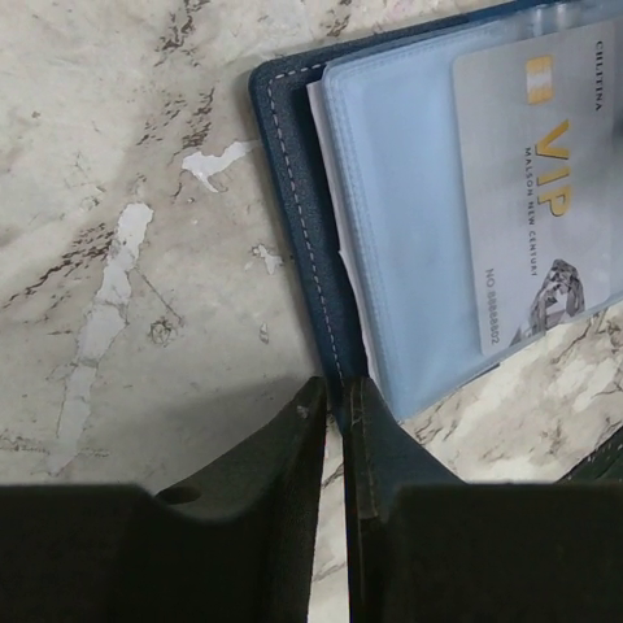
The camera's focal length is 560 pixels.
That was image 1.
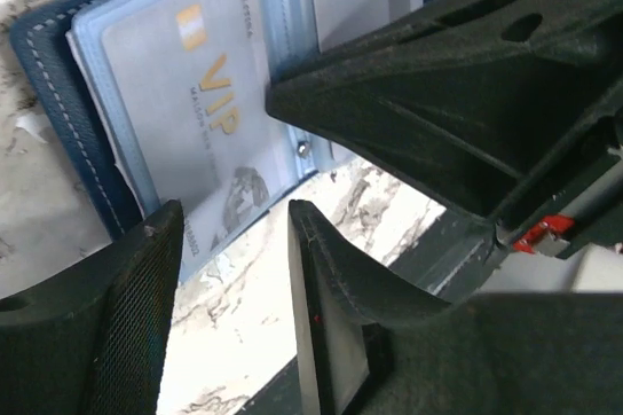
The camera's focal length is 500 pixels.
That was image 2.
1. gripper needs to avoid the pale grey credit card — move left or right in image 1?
left
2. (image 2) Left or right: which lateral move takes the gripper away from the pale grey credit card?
right
